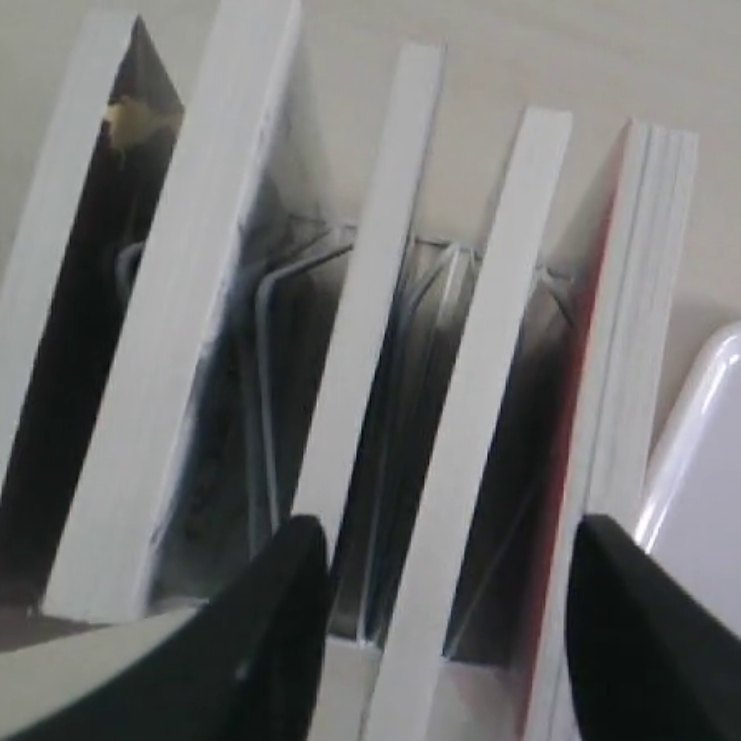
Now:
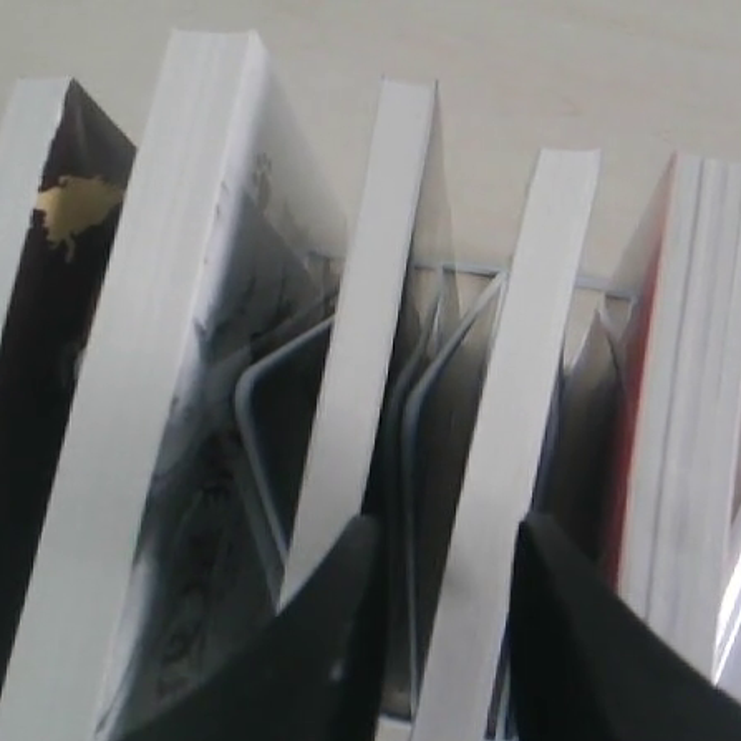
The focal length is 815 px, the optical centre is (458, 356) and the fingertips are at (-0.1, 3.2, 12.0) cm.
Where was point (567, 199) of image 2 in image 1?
[545, 151]
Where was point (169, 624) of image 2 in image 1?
[198, 476]
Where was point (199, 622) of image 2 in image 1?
[214, 486]
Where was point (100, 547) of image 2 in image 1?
[148, 422]
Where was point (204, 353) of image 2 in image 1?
[241, 254]
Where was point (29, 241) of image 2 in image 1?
[97, 145]
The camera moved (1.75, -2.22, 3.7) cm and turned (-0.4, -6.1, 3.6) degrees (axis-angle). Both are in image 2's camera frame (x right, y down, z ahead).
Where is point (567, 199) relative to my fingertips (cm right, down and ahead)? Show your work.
Match in image 1: (545, 151)
Lens distortion: small
Corrected for the turn = (545, 151) rotated by (0.4, 6.1, -3.6) degrees = (621, 134)
Shift in y = 134 - 199 = -65 px
Pixels from centre = 134 - 356 = -222 px
Depth = (focal length * move down - pixels from centre * move ahead) / shift = (815 * (-2.22) - (-222) * 3.7) / (-65) = (-1809.3 - (-821.4)) / (-65) = -987.9 / (-65) = 15.2 cm
Right of the camera = (x - centre x) * depth / focal length = (567 - 458) * 15.2 / 815 = 2.0 cm
Down from the camera = (y - centre y) * depth / focal length = (199 - 356) * 15.2 / 815 = -2.9 cm
From the fingertips = (right, down, depth) - fingertips = (2.0, -2.9, 15.2) - (-0.1, 3.2, 12.0) = (2.1, -6.1, 3.2) cm
Would the fingertips close on that exact spot? no
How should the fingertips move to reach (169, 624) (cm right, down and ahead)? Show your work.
Match in image 1: (198, 476)
Lens distortion: small
Corrected for the turn = (198, 476) rotated by (0.4, 6.1, -3.6) degrees = (299, 480)
Shift in y = 480 - 624 = -144 px
Pixels from centre = 480 - 356 = 124 px
Depth = (focal length * move down - pixels from centre * move ahead) / shift = (815 * (-2.22) - 124 * 3.7) / (-144) = (-1809.3 - 458.8) / (-144) = -2268.1 / (-144) = 15.8 cm
Right of the camera = (x - centre x) * depth / focal length = (169 - 458) * 15.8 / 815 = -5.6 cm
Down from the camera = (y - centre y) * depth / focal length = (624 - 356) * 15.8 / 815 = 5.2 cm
From the fingertips = (right, down, depth) - fingertips = (-5.6, 5.2, 15.8) - (-0.1, 3.2, 12.0) = (-5.5, 2.0, 3.8) cm
Would the fingertips close on that exact spot? no
